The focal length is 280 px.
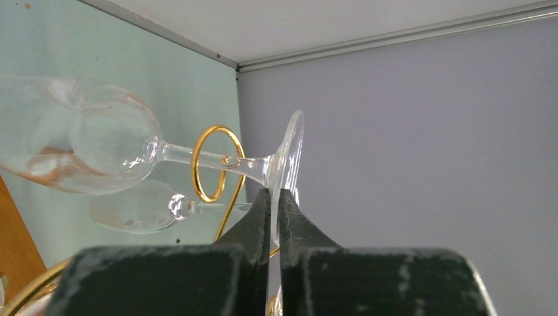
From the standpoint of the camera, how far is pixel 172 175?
0.605 m

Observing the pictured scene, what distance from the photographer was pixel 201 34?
2.218 ft

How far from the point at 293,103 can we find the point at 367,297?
2.952ft

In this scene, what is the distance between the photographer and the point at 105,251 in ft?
0.112

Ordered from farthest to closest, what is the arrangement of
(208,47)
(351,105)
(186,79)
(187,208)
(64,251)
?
(351,105)
(208,47)
(186,79)
(64,251)
(187,208)

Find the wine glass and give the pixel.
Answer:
(99, 148)

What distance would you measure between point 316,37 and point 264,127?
32.9 cm

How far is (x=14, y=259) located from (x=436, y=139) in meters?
0.877

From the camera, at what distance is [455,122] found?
0.751m

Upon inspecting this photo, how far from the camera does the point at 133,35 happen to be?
536mm

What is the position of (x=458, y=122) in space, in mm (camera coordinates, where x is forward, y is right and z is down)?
(749, 473, -98)

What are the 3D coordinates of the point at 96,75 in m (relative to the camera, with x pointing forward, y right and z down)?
(0.459, -0.302, -0.136)

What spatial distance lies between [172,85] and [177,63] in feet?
0.205

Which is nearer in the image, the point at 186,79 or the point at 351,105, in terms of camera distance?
the point at 186,79

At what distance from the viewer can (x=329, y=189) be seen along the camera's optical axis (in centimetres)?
88.7

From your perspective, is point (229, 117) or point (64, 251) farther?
point (229, 117)

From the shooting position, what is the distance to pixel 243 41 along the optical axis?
2.455 feet

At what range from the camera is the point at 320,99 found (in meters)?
0.877
